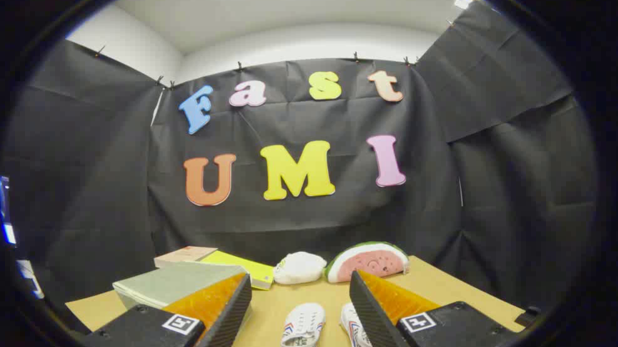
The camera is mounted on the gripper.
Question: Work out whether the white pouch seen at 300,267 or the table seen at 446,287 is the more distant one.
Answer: The white pouch sits farther back.

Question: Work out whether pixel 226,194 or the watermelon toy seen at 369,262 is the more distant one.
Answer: Pixel 226,194 sits farther back.

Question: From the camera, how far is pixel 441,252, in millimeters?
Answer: 879 mm or so.

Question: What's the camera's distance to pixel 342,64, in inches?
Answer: The camera is 44.9 in from pixel 342,64.

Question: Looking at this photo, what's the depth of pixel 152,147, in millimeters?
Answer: The depth is 943 mm.

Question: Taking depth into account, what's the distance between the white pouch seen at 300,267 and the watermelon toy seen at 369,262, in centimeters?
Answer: Roughly 23.1 cm in a straight line.

